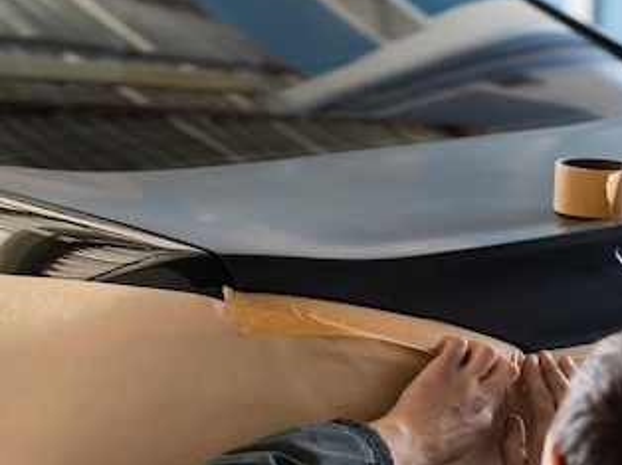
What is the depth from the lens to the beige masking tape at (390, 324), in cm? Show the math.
Edges: (227, 311), (511, 345)
True span parallel to the image plane ~ 27.2 cm
Span in pixels = sqrt((511 - 227)**2 + (345 - 311)**2) = 286 px
Focal length ~ 3080 px
Depth = focal length * true span / span in pixels = 3080 * 27.2 / 286 = 292.9 cm
